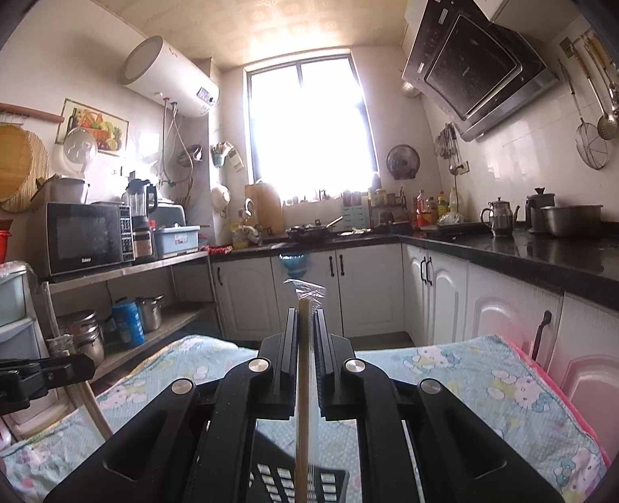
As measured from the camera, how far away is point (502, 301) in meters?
0.436

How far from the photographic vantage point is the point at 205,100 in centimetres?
160.5

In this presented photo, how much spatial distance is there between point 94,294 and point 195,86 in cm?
159.1

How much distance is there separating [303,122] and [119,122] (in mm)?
1609

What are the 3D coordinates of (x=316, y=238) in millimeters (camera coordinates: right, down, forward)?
(42, -85, 1582)

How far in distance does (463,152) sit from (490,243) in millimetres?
1156

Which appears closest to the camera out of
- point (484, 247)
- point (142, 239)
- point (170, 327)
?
point (484, 247)

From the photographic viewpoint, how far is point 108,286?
3.445 feet

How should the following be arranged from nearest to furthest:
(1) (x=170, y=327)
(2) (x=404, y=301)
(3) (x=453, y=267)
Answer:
(3) (x=453, y=267)
(1) (x=170, y=327)
(2) (x=404, y=301)

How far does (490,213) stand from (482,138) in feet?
2.329

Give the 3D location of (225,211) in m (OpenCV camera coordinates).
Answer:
(-0.744, -0.355, 2.081)

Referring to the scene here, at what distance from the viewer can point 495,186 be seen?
1069 mm

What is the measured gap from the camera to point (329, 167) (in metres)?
2.105

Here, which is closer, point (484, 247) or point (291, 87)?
point (484, 247)

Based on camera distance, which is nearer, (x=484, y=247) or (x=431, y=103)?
(x=484, y=247)

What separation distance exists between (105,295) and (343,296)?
1443mm

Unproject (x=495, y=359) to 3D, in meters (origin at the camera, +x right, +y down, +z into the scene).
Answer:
(0.344, 0.194, 0.324)

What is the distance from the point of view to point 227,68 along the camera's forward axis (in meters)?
1.977

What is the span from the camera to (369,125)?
1945 millimetres

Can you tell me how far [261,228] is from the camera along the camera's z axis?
2.011m

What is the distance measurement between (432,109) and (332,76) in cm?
105.0

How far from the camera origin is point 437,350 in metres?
0.415

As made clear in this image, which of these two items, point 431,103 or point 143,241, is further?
point 431,103
